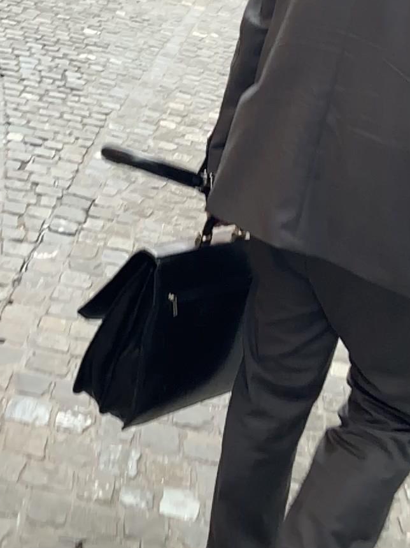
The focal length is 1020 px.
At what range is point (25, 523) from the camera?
200cm

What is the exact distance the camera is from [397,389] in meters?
1.53

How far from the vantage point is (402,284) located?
1.31 metres

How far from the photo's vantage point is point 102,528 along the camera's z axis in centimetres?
204

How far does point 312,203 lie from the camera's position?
142cm

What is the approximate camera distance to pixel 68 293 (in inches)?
116

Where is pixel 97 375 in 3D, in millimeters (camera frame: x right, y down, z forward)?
(-173, 160, 1660)

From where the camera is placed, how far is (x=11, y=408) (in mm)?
2327

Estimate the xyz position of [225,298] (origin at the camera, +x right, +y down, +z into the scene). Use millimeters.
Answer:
(34, 39, 1694)

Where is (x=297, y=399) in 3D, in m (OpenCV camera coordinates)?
(0.15, 0.20, 1.72)

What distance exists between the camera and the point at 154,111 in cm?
455

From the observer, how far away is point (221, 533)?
5.55 ft
